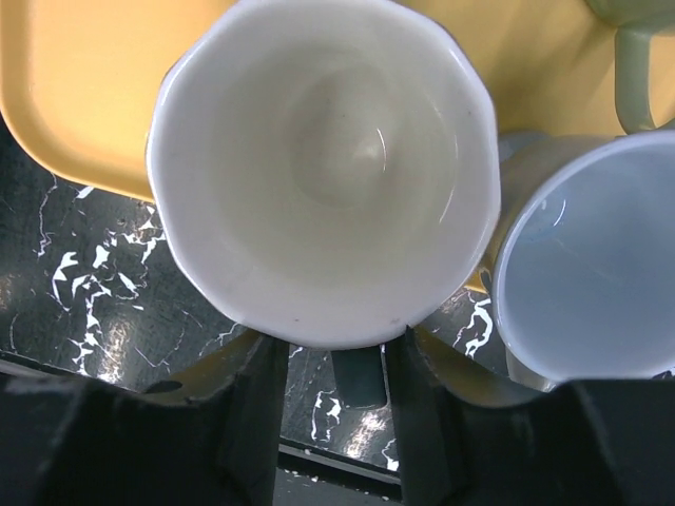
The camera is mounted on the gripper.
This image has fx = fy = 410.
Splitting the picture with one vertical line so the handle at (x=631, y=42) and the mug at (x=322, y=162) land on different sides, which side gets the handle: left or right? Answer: right
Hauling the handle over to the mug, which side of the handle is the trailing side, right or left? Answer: right
